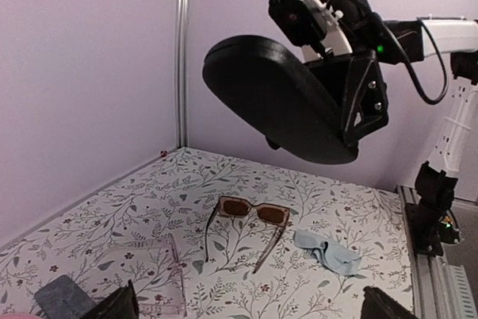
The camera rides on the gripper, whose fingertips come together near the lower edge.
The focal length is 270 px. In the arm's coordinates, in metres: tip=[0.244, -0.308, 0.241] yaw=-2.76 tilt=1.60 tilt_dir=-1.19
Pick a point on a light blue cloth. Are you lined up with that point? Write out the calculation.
Light blue cloth: pixel (337, 258)
Spot straight below the gripper: below the image
Gap right in the image ≈ 0.170 m
Gap up in the image ≈ 0.278 m
Image right, in the arm's axes = (cos(yaw), sin(yaw)) = (cos(-2.76), sin(-2.76)) = (-0.928, -0.372)
Image up, in the arm's axes = (-sin(yaw), cos(yaw)) = (0.372, -0.928)
Move = gap right · image right + gap up · image up = 0.170 · (-0.928, -0.372) + 0.278 · (0.372, -0.928) = (-0.054, -0.321) m
Goal = tip + move = (0.244, -0.308) + (-0.054, -0.321) = (0.190, -0.629) m
Length of the move = √((-0.054)² + (-0.321)²) = 0.326 m
Lined up (within 0.02 m)? 0.326 ≥ 0.02, so no
